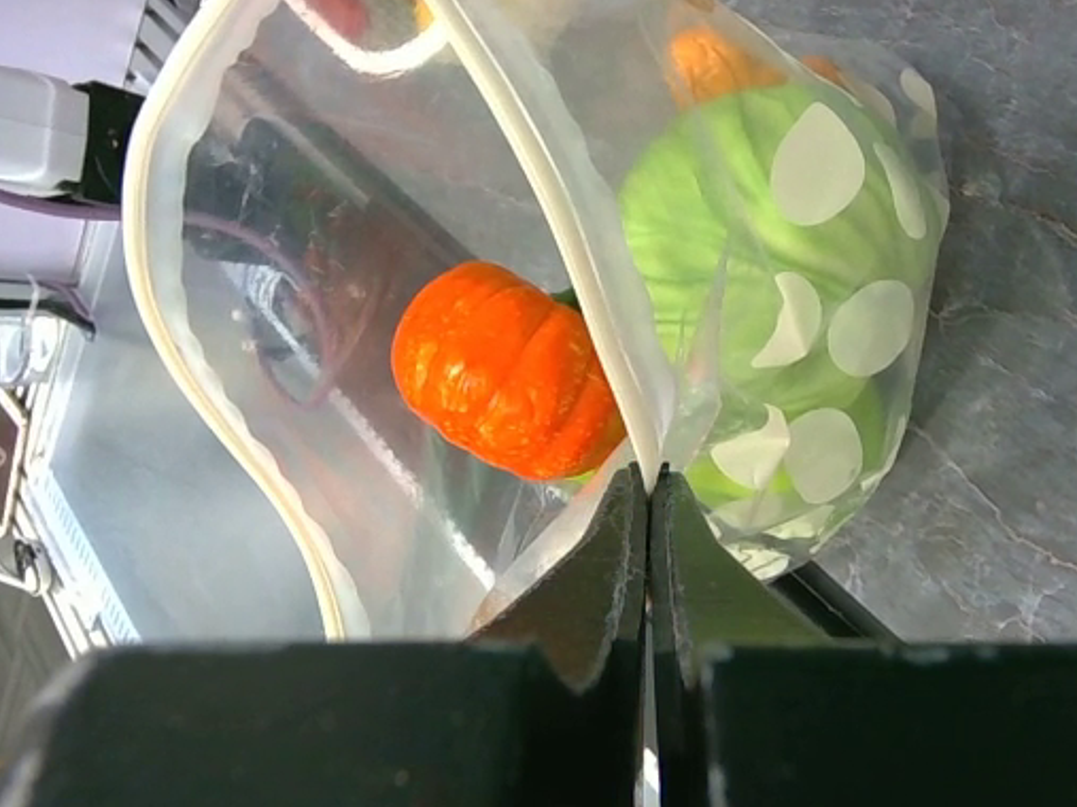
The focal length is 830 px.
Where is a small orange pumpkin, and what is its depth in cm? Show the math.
Position in the image: (493, 357)
Edge pixels: (471, 451), (556, 299)
Span in the image = sqrt((556 - 471)**2 + (451 - 299)**2) = 174 px
Actual span ~ 5.2 cm
Depth = focal length * actual span / span in the image = 830 * 5.2 / 174 = 24.8 cm
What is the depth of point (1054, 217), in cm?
30.1
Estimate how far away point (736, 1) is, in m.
0.38
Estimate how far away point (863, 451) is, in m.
0.26
